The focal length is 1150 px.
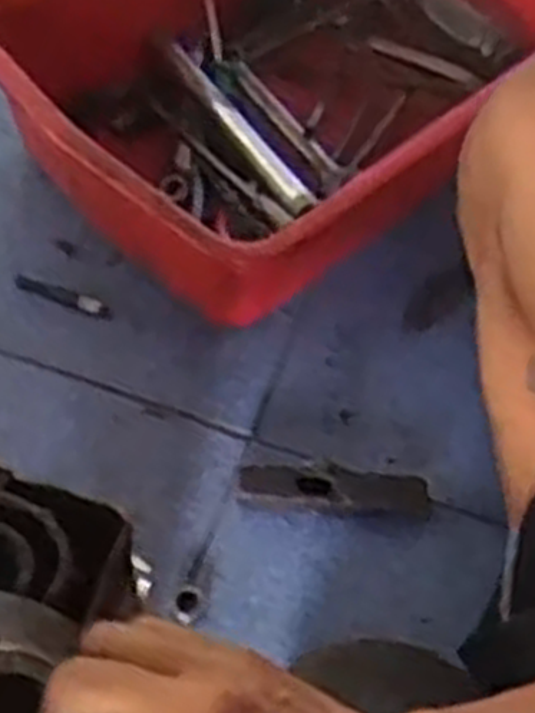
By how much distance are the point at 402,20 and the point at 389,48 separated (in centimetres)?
3.1

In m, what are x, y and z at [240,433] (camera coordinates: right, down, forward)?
(-0.021, 0.057, 0.862)

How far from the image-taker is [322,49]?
1.070 meters

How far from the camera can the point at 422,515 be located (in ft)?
2.784

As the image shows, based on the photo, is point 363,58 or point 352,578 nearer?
point 352,578

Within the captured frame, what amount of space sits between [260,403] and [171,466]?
0.284ft

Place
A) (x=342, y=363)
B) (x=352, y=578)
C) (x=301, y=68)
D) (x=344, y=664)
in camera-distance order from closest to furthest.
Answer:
(x=344, y=664) < (x=352, y=578) < (x=342, y=363) < (x=301, y=68)

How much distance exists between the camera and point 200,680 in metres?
0.325

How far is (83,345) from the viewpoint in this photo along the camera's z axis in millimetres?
892

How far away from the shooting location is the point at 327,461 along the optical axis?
84.0 cm

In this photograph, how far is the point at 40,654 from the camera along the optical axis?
0.371 metres

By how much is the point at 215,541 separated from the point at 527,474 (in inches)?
11.76

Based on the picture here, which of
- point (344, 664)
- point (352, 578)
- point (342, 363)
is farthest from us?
point (342, 363)

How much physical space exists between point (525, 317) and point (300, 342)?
1.273 feet

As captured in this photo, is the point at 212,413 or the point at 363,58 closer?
the point at 212,413

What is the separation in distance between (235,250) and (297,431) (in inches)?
6.31

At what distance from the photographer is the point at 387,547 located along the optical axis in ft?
2.727

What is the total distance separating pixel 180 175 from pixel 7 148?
157mm

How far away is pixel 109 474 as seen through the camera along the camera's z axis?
32.80 inches

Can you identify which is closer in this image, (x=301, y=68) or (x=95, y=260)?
(x=95, y=260)

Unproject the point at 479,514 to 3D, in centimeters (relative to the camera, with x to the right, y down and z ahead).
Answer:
(15.1, 11.3, 85.1)

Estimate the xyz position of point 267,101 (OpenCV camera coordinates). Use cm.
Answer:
(0.0, -22.8, 101.7)

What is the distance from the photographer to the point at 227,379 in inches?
35.22
